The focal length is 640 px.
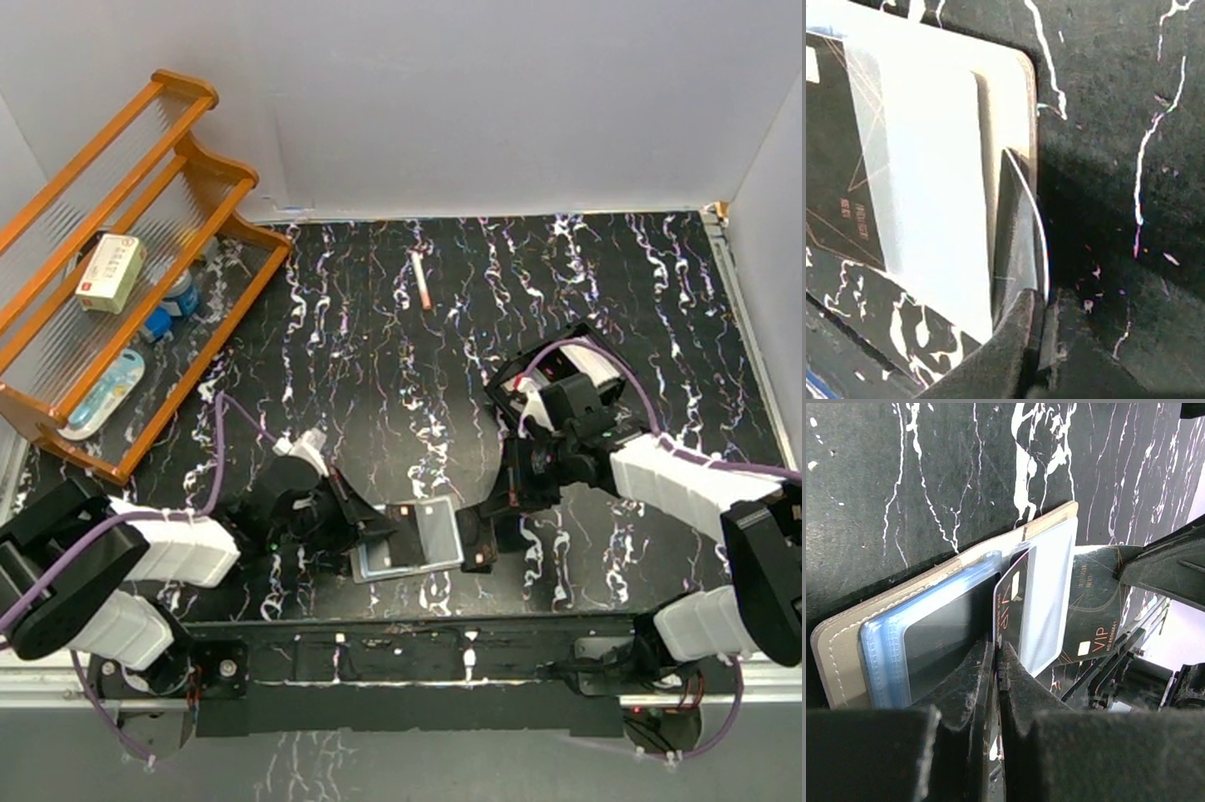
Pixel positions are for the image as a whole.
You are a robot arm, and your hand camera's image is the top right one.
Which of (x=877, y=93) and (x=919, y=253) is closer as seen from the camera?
(x=877, y=93)

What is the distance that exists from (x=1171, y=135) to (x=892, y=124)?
0.092 metres

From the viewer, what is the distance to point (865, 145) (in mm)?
209

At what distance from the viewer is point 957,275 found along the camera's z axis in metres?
0.213

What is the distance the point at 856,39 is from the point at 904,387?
16.8 centimetres

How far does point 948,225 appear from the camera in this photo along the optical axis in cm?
20.3

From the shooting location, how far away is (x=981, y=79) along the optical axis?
0.558ft

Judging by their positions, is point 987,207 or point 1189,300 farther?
point 987,207

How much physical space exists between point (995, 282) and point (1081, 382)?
0.385ft

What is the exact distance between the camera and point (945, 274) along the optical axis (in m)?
0.216

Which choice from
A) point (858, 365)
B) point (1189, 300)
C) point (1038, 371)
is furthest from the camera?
point (858, 365)

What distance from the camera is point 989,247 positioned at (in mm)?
195

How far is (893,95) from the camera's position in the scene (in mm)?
192

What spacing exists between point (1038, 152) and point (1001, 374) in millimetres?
88

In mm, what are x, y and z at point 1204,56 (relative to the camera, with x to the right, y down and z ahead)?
(40, -28, 125)

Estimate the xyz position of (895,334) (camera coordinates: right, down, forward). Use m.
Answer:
(-0.045, 0.057, 0.272)

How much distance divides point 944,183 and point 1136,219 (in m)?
0.065

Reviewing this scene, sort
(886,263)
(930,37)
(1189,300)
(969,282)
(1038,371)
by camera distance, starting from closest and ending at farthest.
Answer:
1. (1038,371)
2. (1189,300)
3. (930,37)
4. (969,282)
5. (886,263)

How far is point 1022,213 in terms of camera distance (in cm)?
17.9

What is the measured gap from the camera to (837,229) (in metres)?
0.241

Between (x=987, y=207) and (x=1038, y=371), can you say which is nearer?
(x=1038, y=371)

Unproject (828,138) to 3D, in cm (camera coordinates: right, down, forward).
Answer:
(-5.7, -2.0, 21.7)

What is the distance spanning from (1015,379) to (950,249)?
0.122 m
